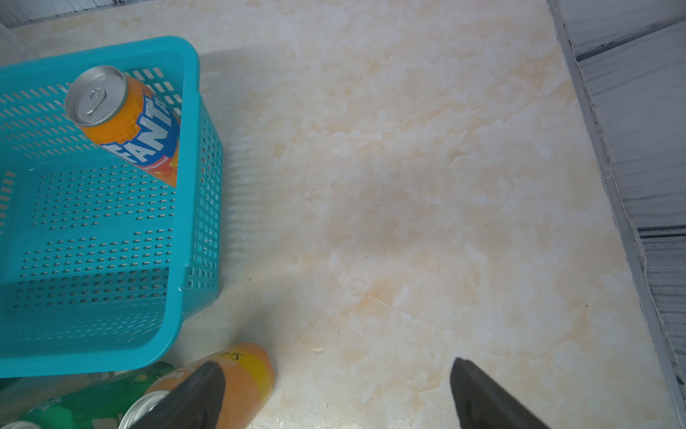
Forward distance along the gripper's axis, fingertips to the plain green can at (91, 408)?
~1.5 inches
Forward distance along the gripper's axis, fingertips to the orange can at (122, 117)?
~5.8 inches
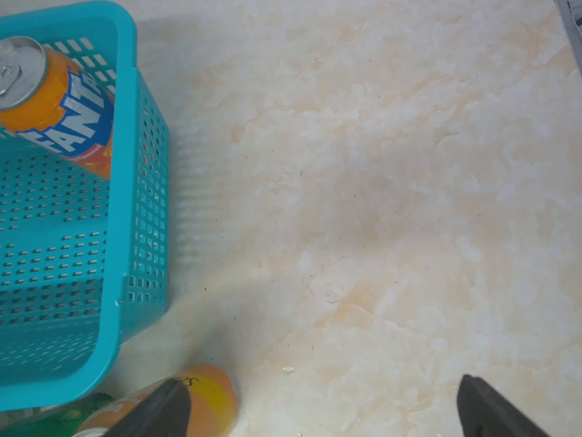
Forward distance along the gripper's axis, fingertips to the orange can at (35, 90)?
~5.5 inches
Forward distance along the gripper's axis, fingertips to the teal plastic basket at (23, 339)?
~4.7 inches
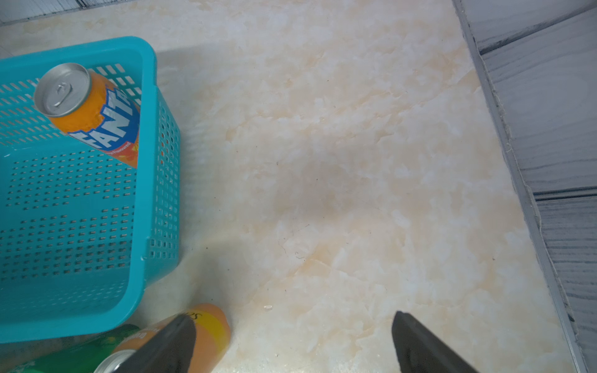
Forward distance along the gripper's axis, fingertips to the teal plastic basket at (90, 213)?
~7.4 inches
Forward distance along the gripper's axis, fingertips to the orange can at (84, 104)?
~5.6 inches
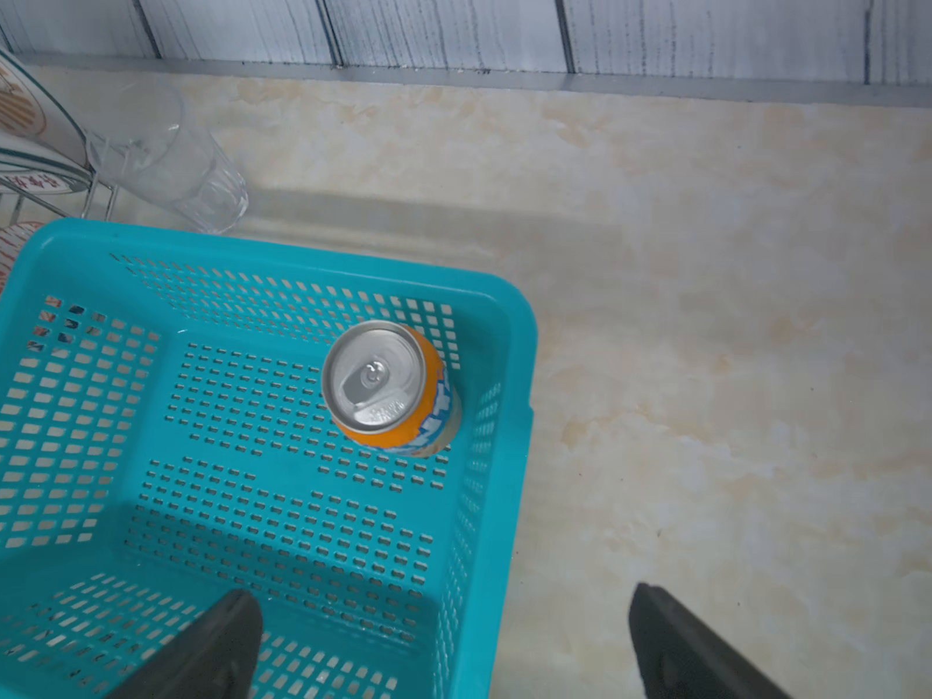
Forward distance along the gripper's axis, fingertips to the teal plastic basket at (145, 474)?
~7.7 inches
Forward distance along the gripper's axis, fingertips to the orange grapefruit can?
~4.1 inches
